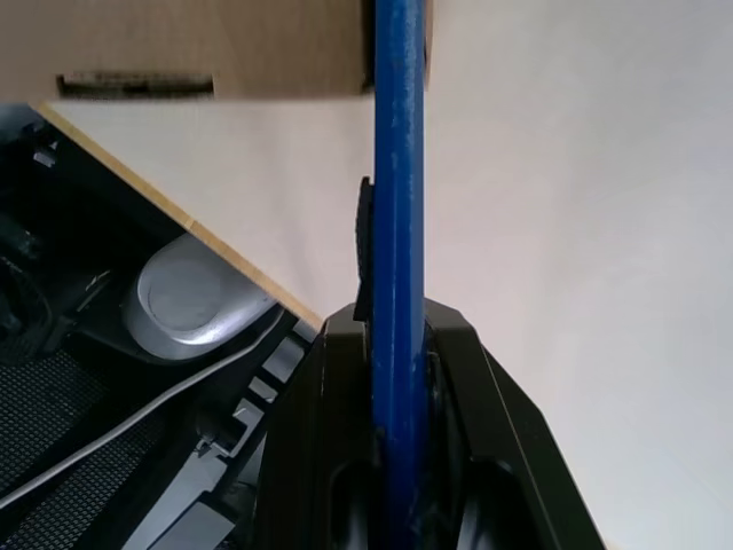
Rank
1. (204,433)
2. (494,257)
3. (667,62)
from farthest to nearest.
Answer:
(204,433) → (494,257) → (667,62)

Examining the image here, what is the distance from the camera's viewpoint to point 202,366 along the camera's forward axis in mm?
329

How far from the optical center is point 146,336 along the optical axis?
0.989ft

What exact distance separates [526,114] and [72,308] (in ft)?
0.928

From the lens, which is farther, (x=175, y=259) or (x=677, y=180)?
(x=175, y=259)

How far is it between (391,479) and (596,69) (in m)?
0.124

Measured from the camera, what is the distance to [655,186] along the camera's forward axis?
136 mm

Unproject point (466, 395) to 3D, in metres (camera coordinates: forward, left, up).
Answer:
(0.064, -0.015, -0.017)

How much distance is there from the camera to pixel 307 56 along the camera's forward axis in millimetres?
77

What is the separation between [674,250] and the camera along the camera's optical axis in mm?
143

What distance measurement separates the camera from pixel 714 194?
13.2cm

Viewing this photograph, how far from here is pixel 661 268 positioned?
0.147 meters

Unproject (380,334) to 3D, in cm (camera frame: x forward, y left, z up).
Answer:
(6.6, -0.3, -0.9)

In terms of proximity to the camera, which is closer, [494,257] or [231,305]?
[494,257]

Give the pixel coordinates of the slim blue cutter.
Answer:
(399, 206)

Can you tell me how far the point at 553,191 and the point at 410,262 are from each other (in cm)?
9.9

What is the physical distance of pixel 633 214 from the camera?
5.58 inches
